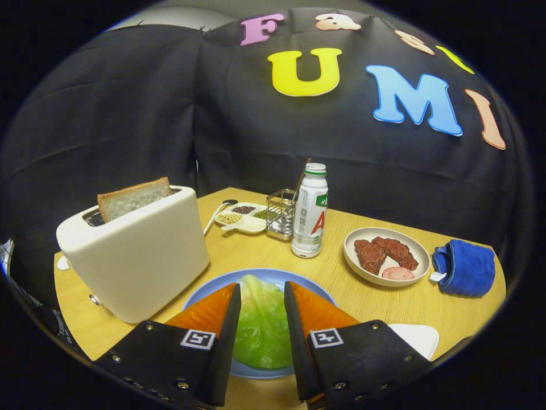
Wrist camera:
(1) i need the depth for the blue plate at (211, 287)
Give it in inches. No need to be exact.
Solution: 9in
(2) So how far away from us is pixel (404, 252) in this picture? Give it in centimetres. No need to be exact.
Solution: 32cm
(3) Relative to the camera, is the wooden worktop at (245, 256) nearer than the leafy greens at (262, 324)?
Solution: No
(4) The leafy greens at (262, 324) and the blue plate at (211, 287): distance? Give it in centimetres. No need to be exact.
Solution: 11cm
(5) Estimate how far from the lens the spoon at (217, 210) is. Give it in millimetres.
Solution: 522mm
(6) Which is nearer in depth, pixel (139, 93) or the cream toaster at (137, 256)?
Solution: The cream toaster at (137, 256)
